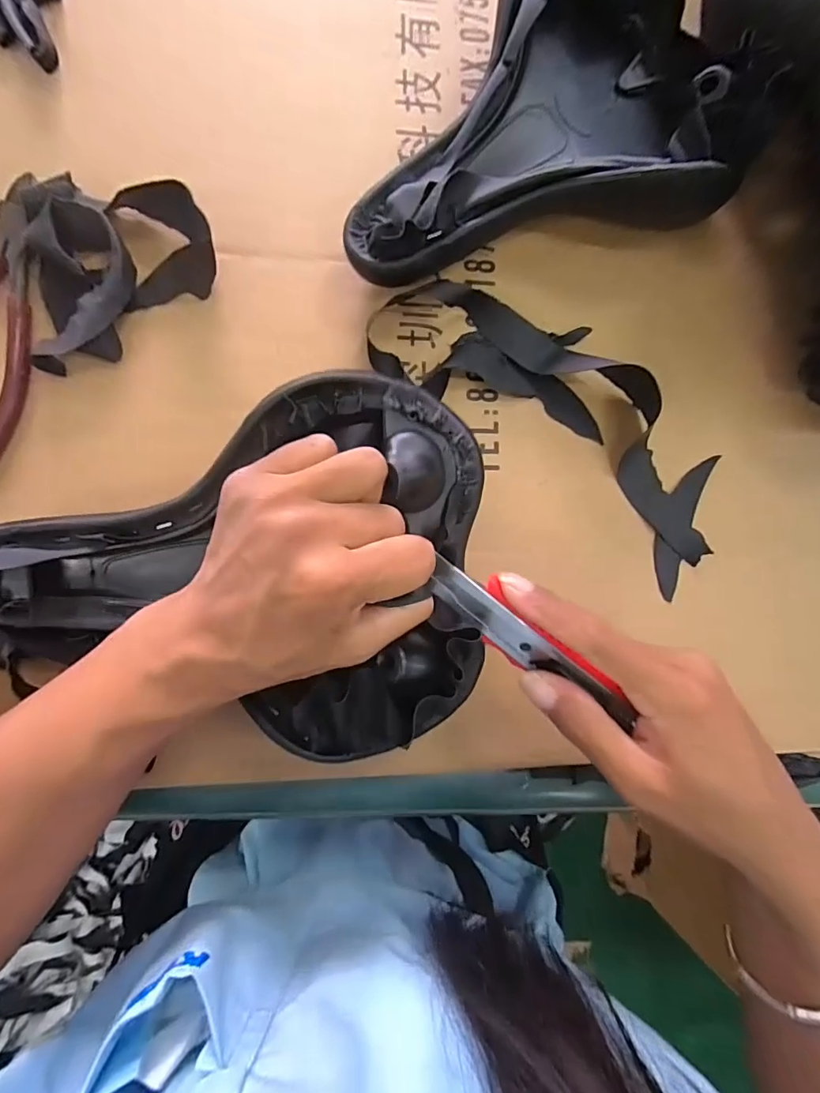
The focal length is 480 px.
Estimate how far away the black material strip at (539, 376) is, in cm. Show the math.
Opposite edges: (390, 298), (712, 555)
Real size ≈ 24.8 cm
Apparent size = √((712 - 390)² + (555 - 298)²) = 412 px
Depth = focal length · real size / apparent size = 480 · 24.8 / 412 = 28.9 cm
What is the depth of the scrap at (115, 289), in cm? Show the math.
Opposite edges: (8, 269), (217, 269)
Real size ≈ 11.3 cm
Apparent size = 217 - 8 = 209 px
Depth = focal length · real size / apparent size = 480 · 11.3 / 209 = 26.0 cm
